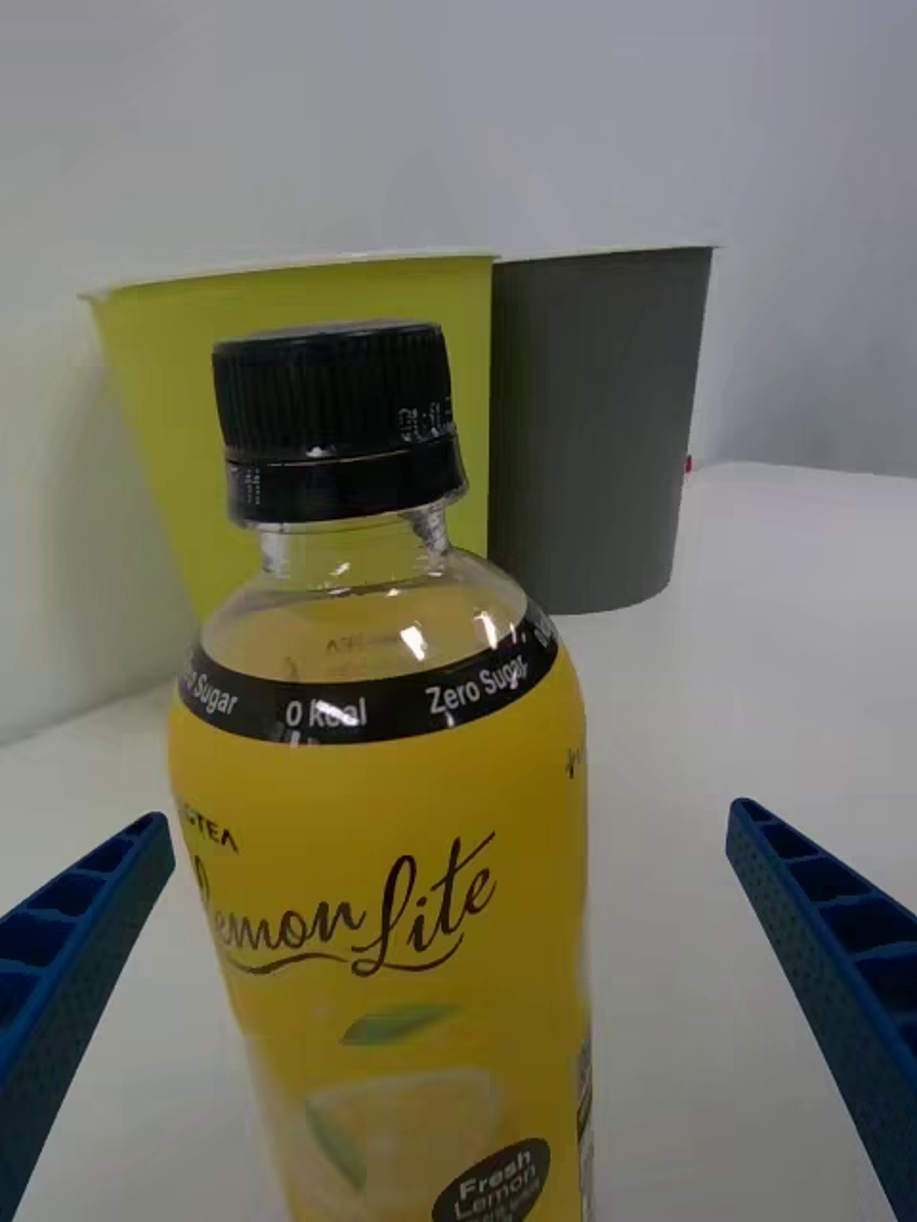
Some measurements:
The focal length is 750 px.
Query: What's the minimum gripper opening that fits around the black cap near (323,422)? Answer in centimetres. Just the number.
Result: 2.8
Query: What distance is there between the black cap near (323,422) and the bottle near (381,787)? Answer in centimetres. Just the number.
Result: 4.3
